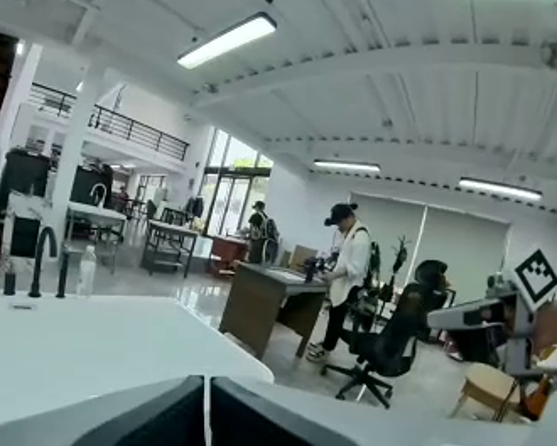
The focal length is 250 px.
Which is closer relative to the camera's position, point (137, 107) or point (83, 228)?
point (83, 228)

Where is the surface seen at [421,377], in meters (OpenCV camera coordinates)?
(1.761, 1.709, 2.639)

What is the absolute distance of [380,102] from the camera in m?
3.115

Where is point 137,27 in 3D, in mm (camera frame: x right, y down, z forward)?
(-1379, -2225, 2188)

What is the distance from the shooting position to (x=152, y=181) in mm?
4221

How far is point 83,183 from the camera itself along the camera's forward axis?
103.64 inches

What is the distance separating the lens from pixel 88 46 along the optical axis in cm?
223.4

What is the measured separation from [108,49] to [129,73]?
16.09 inches

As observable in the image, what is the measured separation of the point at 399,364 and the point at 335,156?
145.68 inches

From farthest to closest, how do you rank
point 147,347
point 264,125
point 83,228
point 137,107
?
point 264,125 > point 137,107 > point 83,228 > point 147,347

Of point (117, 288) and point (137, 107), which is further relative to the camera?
point (137, 107)

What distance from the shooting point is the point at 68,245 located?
2432 mm

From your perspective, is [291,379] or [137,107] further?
[137,107]

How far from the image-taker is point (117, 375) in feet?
2.051

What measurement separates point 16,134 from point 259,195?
439.8 cm

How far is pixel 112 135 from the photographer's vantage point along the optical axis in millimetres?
3601

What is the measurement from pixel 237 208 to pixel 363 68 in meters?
3.284

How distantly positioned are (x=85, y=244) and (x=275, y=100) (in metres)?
3.377

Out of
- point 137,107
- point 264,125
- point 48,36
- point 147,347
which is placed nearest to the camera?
point 147,347

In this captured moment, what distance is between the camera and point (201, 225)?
14.629 feet

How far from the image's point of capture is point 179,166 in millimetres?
4510

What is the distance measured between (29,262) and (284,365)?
2.793 meters

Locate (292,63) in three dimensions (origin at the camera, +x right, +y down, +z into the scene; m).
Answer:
(0.232, -1.782, 2.729)
